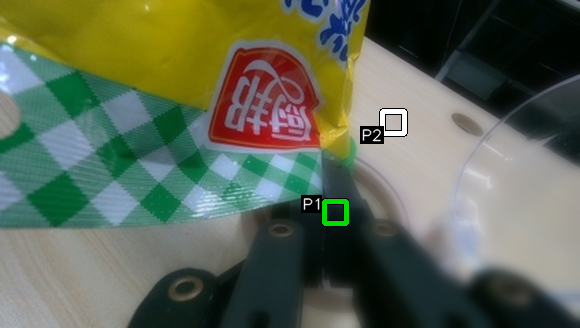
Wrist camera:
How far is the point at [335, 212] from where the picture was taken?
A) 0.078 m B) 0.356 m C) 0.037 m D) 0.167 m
A
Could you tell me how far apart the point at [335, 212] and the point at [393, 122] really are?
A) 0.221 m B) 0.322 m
B
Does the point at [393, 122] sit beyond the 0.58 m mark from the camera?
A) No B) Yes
A
